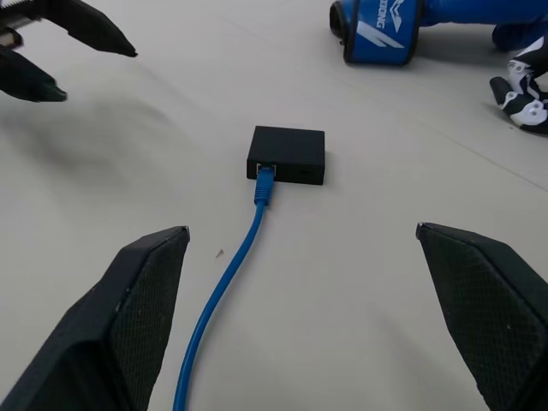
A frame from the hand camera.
(1) Tell me how wide the small black box at <295, 151> is. (Unit: m) Number only.
Solution: 0.055
(2) Range to the small black box at <295, 151>? (Unit: m) Number only.
Solution: 0.252
